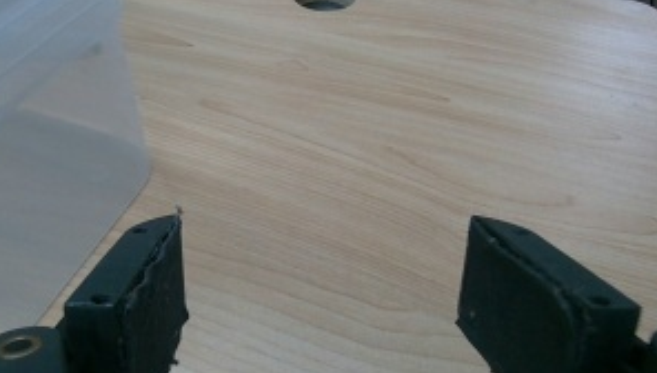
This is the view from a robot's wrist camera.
Is the surface at (218, 298) in front of the surface at (644, 176), as seen from the camera? Write 1 for yes and 0 for no. Answer: 1
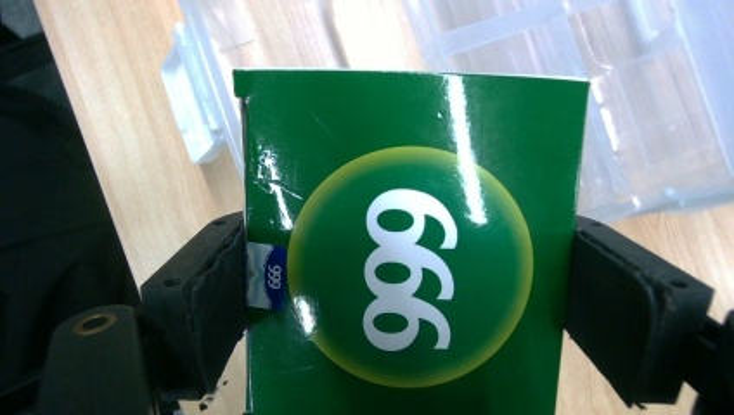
Is the surface at (655, 54) in front of the surface at (279, 204), as seen from the camera? Write 1 for yes and 0 for no. Answer: 0
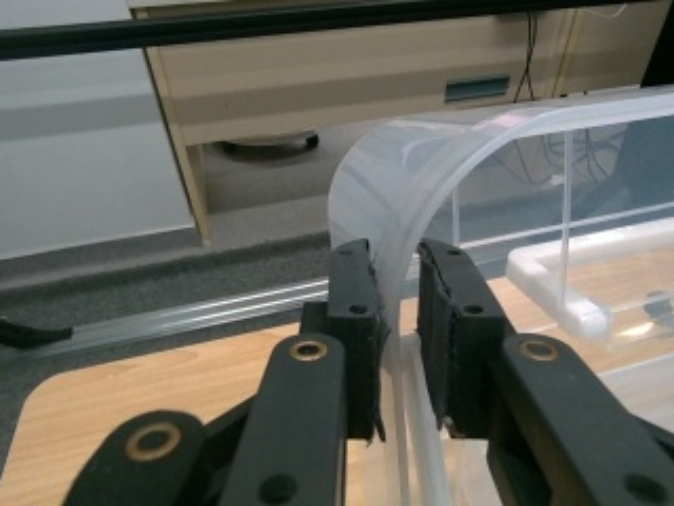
Is the surface at (55, 466) in front of the surface at (57, 34), as seen from the camera? Write 1 for yes and 0 for no. Answer: 1
